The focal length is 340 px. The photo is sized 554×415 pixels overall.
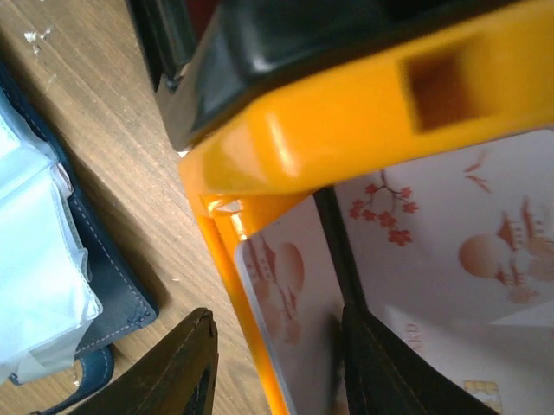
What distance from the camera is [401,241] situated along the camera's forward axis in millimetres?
104

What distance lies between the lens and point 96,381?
15.1 centimetres

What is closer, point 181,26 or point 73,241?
point 181,26

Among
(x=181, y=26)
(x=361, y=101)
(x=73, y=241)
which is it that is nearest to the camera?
(x=361, y=101)

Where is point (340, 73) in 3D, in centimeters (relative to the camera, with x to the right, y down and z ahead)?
(0.6, -1.3, 3.2)

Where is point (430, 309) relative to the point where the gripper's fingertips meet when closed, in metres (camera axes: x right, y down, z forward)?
(0.047, -0.001, 0.010)

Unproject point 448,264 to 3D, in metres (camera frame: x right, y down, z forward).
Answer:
(0.052, 0.017, 0.102)

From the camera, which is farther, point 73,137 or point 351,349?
point 73,137

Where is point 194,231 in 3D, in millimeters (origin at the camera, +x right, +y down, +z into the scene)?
(-32, 9, 131)

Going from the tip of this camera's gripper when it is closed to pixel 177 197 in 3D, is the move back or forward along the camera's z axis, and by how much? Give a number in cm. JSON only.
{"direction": "forward", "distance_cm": 3.3}

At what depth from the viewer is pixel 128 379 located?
5.8 centimetres

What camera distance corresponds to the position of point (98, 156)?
5.24 inches

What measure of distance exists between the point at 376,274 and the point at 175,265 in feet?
0.26

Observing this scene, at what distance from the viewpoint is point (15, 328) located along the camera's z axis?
13.4 centimetres

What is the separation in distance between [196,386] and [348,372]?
3.9 cm

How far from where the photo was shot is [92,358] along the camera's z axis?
15.9 centimetres

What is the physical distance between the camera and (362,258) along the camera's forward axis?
10.8 cm

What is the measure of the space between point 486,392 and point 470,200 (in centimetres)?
6.4

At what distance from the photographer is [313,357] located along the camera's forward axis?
7.9 centimetres

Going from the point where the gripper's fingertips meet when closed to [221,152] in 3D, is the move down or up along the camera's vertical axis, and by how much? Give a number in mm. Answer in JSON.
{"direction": "up", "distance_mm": 41}

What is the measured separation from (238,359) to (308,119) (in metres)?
0.13

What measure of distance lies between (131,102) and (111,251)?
5.8cm

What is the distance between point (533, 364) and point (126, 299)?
144 millimetres

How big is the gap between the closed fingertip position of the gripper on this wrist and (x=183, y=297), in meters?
0.06

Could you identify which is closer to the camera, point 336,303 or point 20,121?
point 336,303

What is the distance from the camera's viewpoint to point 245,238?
66mm

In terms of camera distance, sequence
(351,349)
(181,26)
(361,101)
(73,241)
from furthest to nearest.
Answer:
(73,241) → (351,349) → (181,26) → (361,101)
